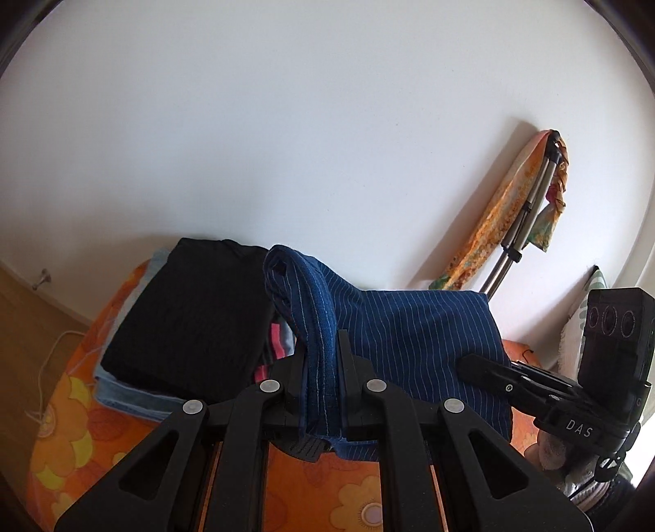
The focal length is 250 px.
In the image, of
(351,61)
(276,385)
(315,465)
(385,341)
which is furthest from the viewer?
(351,61)

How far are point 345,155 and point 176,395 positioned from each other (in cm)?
36.7

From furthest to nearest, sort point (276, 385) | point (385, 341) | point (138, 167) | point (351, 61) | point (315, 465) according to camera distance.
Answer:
point (138, 167), point (351, 61), point (315, 465), point (385, 341), point (276, 385)

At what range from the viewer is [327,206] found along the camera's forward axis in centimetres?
38.5

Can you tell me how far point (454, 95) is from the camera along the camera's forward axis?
0.936ft

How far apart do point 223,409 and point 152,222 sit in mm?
429

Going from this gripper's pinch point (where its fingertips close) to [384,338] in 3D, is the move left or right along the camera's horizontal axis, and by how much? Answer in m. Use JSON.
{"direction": "right", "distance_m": 0.040}

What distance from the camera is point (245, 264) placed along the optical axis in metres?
0.350

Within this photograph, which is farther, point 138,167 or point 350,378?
point 138,167

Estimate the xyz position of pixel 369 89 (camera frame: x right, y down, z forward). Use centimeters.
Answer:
(6.6, -25.9, 28.6)

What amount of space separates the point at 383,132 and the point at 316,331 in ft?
1.096

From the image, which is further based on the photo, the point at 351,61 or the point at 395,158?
the point at 395,158

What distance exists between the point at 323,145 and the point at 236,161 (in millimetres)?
131

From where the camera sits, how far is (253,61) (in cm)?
25.0

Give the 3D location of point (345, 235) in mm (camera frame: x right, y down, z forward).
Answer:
(38, -59, 415)

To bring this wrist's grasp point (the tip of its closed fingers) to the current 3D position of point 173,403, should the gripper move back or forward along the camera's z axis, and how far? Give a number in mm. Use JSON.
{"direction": "forward", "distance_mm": 67}

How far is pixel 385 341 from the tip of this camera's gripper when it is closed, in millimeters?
47

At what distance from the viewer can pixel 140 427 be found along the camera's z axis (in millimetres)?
178

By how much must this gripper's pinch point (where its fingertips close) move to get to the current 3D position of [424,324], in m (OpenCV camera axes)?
(0.069, 0.001, 0.027)

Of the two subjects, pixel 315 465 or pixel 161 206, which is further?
pixel 161 206

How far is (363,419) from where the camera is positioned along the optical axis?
2.54 inches

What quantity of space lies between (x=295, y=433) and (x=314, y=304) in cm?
5.4

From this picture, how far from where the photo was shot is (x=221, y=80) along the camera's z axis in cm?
26.1

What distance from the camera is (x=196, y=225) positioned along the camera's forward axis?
1.250ft

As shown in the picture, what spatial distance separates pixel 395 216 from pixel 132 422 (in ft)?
1.550

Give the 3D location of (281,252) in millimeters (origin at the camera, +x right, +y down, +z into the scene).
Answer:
(-21, -10, 126)

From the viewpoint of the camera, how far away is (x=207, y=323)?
252mm
